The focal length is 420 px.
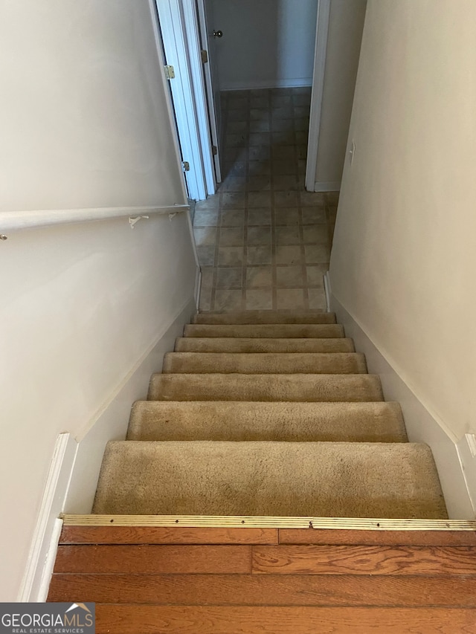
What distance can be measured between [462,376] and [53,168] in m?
1.18

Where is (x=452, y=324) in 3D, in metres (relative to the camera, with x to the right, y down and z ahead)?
(0.58, 0.02, 1.13)

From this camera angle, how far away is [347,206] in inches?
93.2

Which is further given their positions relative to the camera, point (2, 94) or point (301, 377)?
point (301, 377)

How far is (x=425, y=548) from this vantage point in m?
0.99

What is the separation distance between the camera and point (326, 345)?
90.9 inches

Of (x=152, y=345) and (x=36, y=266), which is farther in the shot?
(x=152, y=345)

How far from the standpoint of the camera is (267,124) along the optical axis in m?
4.64

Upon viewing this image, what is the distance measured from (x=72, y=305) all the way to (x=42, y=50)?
0.63m

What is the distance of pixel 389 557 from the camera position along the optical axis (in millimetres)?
977

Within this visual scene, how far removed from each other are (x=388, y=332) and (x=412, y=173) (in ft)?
2.11

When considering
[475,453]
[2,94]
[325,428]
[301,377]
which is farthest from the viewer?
[301,377]

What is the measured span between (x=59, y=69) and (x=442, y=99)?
1.00 m

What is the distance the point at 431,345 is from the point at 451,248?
0.32 meters

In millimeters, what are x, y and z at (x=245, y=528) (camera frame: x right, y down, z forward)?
(19, 512, 1015)

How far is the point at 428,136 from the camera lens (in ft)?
3.91

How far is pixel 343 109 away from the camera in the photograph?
10.9 ft

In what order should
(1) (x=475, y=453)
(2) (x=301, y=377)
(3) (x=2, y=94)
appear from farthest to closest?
(2) (x=301, y=377), (1) (x=475, y=453), (3) (x=2, y=94)

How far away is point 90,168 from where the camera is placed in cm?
130

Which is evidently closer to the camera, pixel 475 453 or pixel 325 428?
pixel 475 453

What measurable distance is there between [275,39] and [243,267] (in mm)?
3014

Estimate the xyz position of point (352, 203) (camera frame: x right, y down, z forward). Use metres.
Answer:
(0.61, -0.61, 2.25)

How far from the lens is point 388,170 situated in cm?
158
